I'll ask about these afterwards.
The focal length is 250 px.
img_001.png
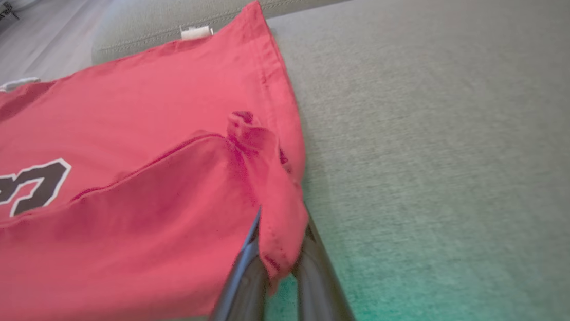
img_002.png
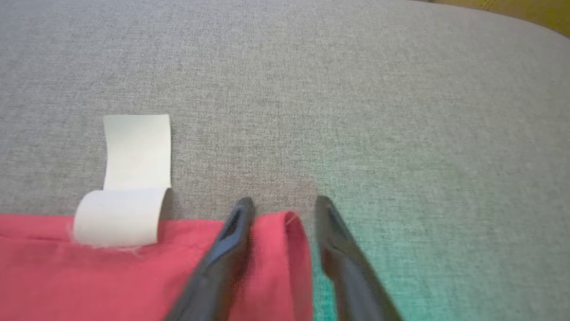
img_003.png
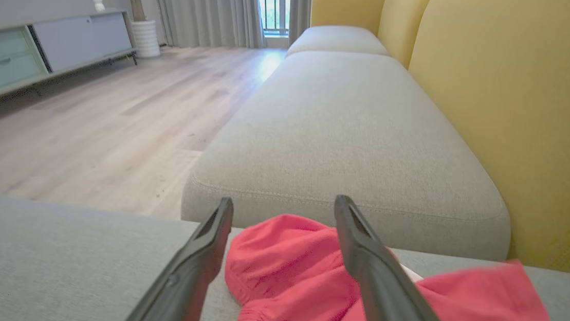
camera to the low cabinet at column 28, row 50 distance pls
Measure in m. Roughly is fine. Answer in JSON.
{"value_m": 1.63}
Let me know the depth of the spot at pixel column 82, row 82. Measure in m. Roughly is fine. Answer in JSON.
{"value_m": 2.14}
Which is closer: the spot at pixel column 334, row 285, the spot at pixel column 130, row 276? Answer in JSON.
{"value": "spot at pixel column 334, row 285"}
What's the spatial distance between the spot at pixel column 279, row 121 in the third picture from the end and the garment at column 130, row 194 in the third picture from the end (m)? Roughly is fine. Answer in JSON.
{"value_m": 0.08}
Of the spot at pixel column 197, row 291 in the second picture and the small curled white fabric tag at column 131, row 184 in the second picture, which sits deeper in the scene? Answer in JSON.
{"value": "small curled white fabric tag at column 131, row 184 in the second picture"}
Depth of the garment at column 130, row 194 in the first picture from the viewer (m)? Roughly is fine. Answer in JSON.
{"value_m": 0.11}
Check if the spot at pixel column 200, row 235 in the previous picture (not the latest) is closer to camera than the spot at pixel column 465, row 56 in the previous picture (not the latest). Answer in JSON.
{"value": true}
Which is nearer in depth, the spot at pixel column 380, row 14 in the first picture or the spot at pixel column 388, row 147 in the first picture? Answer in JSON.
{"value": "spot at pixel column 388, row 147 in the first picture"}
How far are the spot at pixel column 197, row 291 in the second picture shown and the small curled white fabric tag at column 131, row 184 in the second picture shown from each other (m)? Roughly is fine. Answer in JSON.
{"value_m": 0.06}
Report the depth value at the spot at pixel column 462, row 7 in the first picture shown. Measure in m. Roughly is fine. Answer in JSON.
{"value_m": 0.21}
